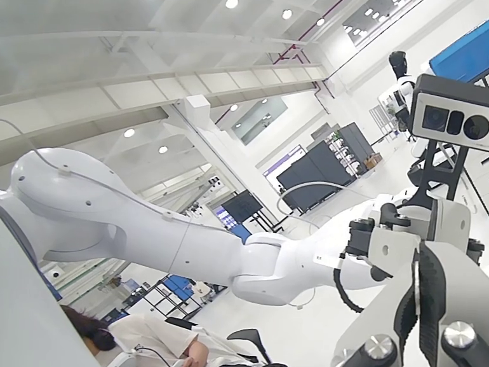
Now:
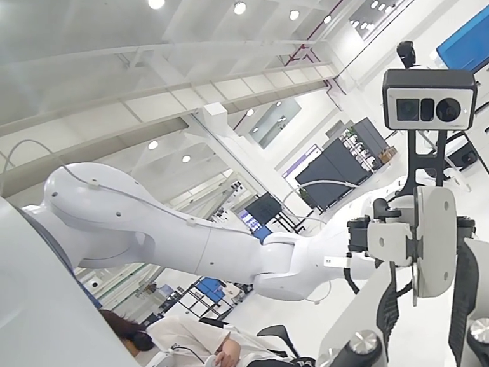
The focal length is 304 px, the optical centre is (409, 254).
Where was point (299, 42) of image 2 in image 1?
[290, 42]
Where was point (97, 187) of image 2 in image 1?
[68, 174]
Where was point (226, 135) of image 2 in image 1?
[207, 128]
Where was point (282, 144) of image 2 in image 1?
[265, 142]
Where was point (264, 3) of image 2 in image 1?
[257, 0]
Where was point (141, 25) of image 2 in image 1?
[128, 10]
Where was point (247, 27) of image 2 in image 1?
[238, 21]
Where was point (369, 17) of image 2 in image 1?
[363, 24]
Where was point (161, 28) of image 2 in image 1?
[149, 15]
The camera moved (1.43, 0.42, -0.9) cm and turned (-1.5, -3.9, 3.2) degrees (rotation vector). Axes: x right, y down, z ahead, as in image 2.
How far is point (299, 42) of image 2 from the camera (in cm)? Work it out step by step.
Match in image 1: (290, 42)
Lens distortion: too large to triangulate
Estimated depth: about 581.7 cm
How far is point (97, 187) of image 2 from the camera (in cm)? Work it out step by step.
Match in image 1: (68, 174)
Lens distortion: too large to triangulate
Estimated depth: about 38.2 cm
